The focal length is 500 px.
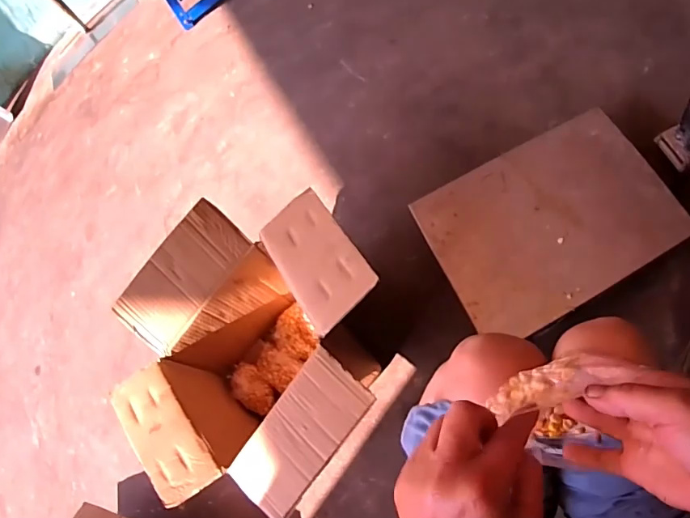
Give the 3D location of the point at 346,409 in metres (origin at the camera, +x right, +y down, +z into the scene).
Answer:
(-0.007, 0.201, 0.654)

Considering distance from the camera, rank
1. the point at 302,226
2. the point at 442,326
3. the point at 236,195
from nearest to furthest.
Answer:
the point at 302,226, the point at 442,326, the point at 236,195

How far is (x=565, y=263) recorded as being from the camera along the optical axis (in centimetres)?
75.4

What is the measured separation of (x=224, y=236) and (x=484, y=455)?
0.649 metres

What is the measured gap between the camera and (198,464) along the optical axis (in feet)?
2.379

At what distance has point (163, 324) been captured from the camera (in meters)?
0.805

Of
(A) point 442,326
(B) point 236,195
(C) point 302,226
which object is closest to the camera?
(C) point 302,226

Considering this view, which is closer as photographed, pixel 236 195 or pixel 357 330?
pixel 357 330

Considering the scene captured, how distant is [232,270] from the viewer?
32.98 inches

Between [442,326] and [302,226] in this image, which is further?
[442,326]

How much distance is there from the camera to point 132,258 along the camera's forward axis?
1300mm

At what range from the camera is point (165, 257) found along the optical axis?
80.0 cm

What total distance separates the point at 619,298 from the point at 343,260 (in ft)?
1.638

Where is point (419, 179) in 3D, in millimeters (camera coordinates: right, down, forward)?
(156, -168, 1044)

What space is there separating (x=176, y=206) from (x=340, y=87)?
53.6cm

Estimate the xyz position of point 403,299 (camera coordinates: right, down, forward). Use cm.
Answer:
(11.4, 7.8, 96.7)

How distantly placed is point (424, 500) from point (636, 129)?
96.1 centimetres

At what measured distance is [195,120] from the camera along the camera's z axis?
1.386 meters

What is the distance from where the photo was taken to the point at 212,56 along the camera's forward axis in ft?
4.979

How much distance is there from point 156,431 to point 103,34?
75.67 inches

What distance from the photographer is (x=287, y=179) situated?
115.8 cm

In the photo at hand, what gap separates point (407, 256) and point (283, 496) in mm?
525
